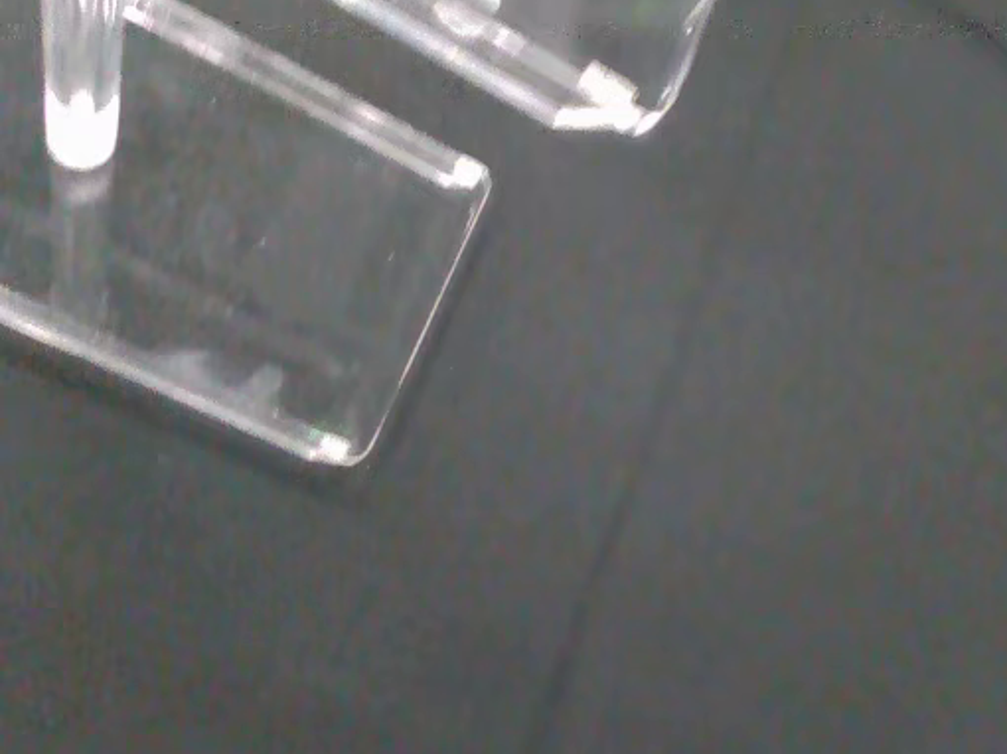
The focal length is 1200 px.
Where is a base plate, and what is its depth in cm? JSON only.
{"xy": [257, 263], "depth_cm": 32.6}
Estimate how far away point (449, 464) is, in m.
0.333
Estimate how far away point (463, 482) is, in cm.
33.3
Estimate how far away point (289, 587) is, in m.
0.307
